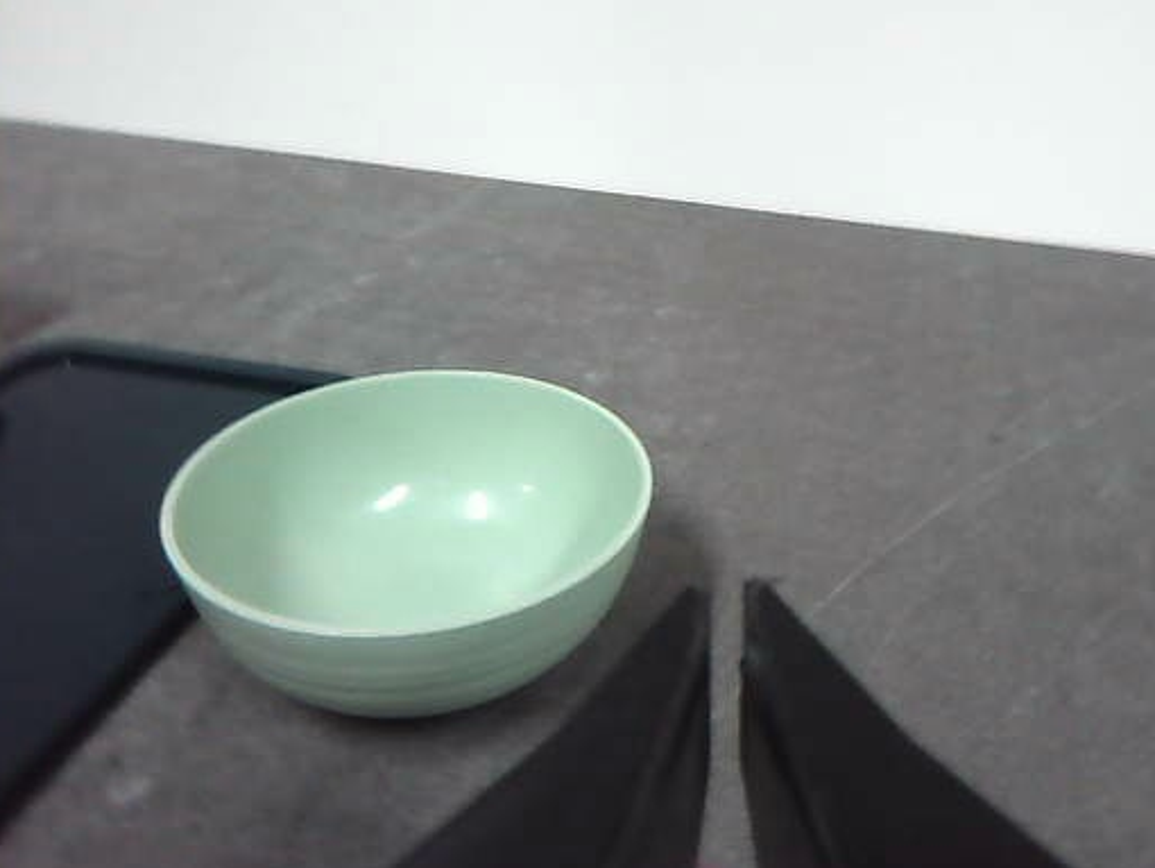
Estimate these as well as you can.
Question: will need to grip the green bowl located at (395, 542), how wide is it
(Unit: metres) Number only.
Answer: 0.123

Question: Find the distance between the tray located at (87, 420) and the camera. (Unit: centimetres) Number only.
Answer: 41.4

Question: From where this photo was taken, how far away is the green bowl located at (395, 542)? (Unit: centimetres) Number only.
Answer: 35.9

